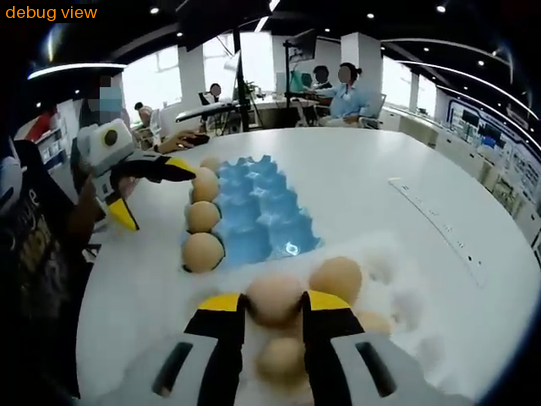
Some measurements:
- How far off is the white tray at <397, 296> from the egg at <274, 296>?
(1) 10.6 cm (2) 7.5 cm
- 1
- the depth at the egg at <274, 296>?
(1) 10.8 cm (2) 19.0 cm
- 1
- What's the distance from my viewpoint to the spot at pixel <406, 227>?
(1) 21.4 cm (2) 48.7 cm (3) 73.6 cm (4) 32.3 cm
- 1
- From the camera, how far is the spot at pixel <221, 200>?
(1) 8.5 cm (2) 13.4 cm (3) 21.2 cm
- 3
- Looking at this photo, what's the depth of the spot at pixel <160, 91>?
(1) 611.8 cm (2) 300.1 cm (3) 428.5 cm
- 2
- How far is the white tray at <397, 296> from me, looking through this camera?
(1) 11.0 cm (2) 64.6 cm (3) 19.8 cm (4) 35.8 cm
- 1
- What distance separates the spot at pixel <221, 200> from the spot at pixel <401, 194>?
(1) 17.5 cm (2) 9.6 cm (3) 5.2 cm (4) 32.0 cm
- 4
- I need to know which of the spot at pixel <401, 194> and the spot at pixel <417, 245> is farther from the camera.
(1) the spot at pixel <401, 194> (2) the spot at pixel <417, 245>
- 1
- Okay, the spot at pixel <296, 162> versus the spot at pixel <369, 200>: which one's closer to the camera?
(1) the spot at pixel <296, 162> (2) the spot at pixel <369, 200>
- 2
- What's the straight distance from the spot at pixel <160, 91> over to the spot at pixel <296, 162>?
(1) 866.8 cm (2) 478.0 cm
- 2
